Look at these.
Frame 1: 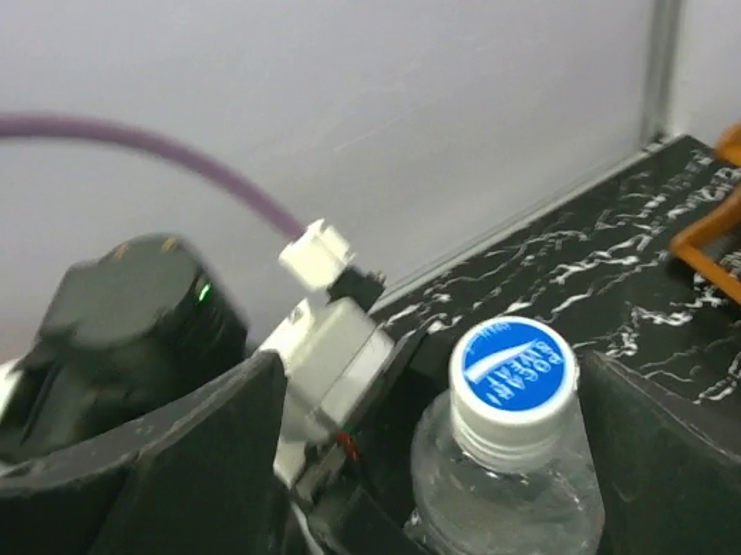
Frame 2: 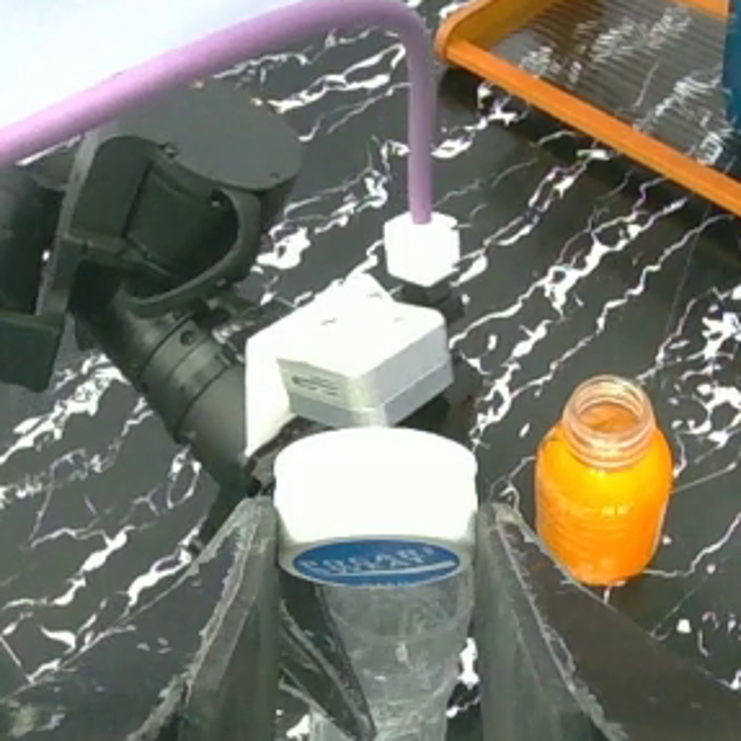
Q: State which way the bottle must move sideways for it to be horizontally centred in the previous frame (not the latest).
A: left
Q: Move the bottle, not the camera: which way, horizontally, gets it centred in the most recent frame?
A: left
